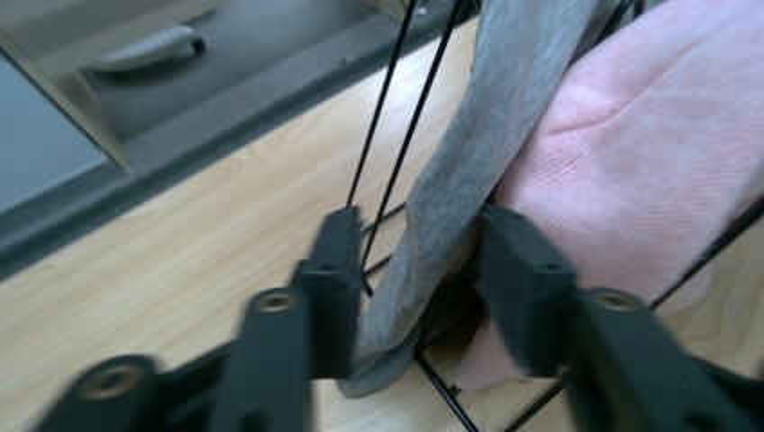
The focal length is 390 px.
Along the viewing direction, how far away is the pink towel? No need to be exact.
0.09 metres

